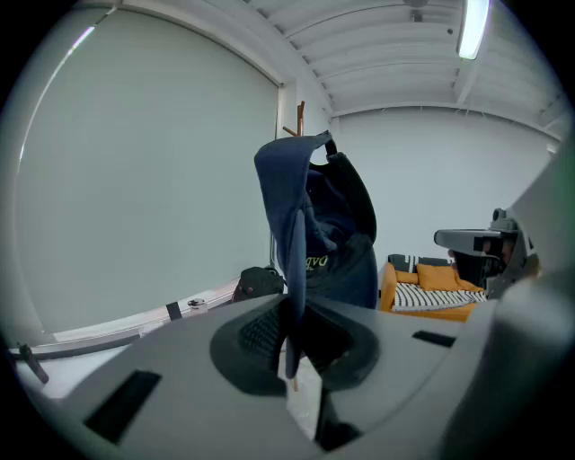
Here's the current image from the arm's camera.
(1) In this picture, how far from the camera is the surface at (375, 156)?
Solution: 1.459 m.
(2) Estimate depth: the surface at (262, 143).
Solution: 1.006 m.
(3) How far away does the surface at (224, 287) sit from the point where this was shot?
Solution: 0.978 m.
(4) Of the surface at (277, 125) and the surface at (363, 172), which lies nearer to the camera?
Solution: The surface at (277, 125).
(5) For the log: distance between the surface at (363, 172) and the surface at (224, 287)?
Solution: 2.028 m.
(6) At what distance from the camera does the surface at (263, 214) appear?
Solution: 1.142 m.
